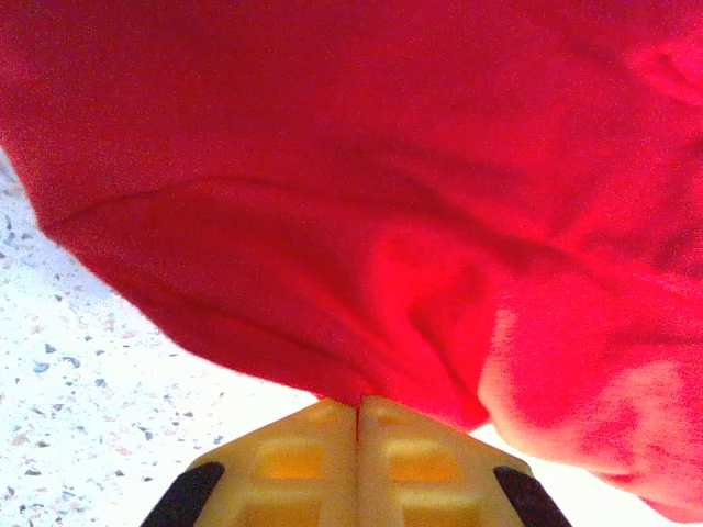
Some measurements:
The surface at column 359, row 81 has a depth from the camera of 10.0 centimetres.
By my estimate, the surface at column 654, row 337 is 12.0 centimetres from the camera.
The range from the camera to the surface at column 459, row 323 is 11.5 centimetres.
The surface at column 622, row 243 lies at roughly 11.7 centimetres from the camera.
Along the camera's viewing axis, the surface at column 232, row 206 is 10.2 centimetres out.
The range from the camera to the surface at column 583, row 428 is 12.1 centimetres.
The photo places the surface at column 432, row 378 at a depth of 11.8 centimetres.
